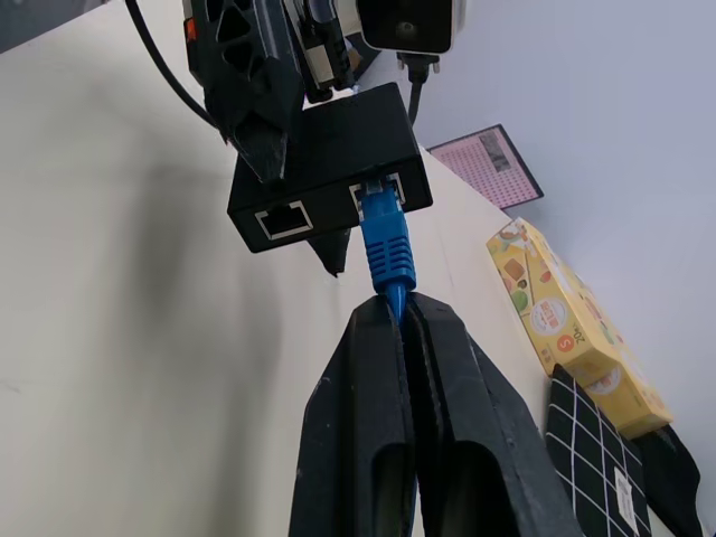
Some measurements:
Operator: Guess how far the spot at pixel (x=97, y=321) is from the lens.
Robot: 7.2 inches.
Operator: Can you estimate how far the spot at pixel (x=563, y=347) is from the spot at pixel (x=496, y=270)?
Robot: 5.6 inches.
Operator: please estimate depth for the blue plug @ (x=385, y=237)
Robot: 4.1 inches.
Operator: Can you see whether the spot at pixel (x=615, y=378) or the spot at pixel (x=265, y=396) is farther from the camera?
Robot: The spot at pixel (x=615, y=378).
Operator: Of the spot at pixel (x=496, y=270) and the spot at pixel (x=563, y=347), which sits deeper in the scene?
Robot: The spot at pixel (x=496, y=270).
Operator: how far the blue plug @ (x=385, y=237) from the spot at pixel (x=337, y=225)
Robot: 1.7 inches.
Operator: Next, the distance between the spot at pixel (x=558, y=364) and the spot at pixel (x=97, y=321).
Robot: 17.4 inches.
